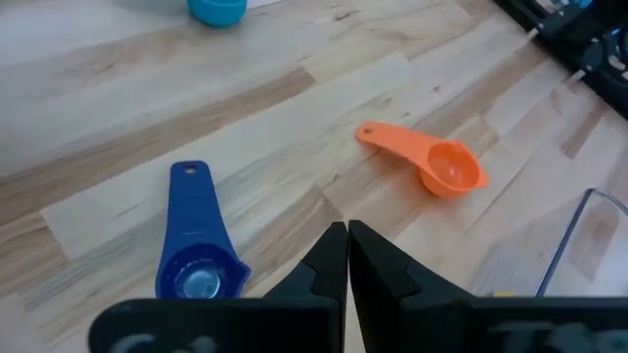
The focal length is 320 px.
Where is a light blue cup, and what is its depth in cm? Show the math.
Position in the image: (221, 15)
Opposite edges: (192, 13), (243, 13)
Size in the image = 243 - 192 = 51 px
Real size ~ 5.2 cm
Depth = focal length * real size / size in the image = 320 * 5.2 / 51 = 32.6 cm
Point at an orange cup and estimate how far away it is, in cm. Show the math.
Position in the image: (454, 175)
Opposite edges: (386, 123), (475, 187)
Size in the image = sqrt((475 - 386)**2 + (187 - 123)**2) = 110 px
Real size ~ 10.9 cm
Depth = focal length * real size / size in the image = 320 * 10.9 / 110 = 31.7 cm
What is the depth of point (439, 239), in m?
0.31
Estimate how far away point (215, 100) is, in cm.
30.2
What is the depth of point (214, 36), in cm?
33.9
